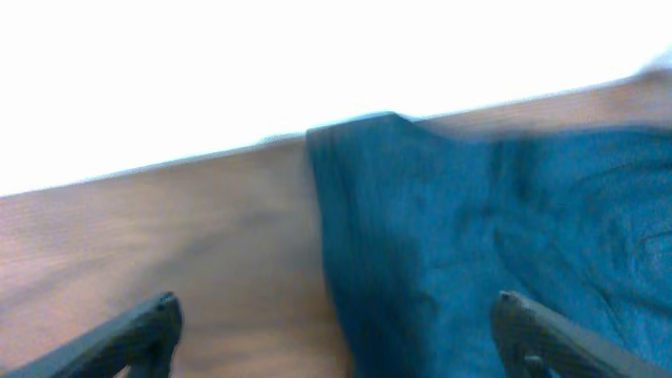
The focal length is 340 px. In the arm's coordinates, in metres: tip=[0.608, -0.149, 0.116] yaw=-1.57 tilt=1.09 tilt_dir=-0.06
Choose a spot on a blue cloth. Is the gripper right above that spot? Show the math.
Blue cloth: pixel (463, 219)
Spot straight below the gripper: (308, 373)
Offset right in the picture ≈ 0.112 m
Offset up in the picture ≈ 0.109 m
Picture right, in the arm's axes = (cos(yaw), sin(yaw)) = (cos(-1.57), sin(-1.57)) = (0.001, -1.000)
Picture up, in the arm's axes = (-sin(yaw), cos(yaw)) = (1.000, 0.001)
Move = offset right * picture right + offset up * picture up = 0.112 * (0.001, -1.000) + 0.109 * (1.000, 0.001) = (0.109, -0.112) m
Target = tip + move = (0.608, -0.149) + (0.109, -0.112) = (0.717, -0.261) m
Length of the move = sqrt(0.109^2 + (-0.112)^2) = 0.156 m
Lined up (within 0.02 m)? 0.156 >= 0.02, so no
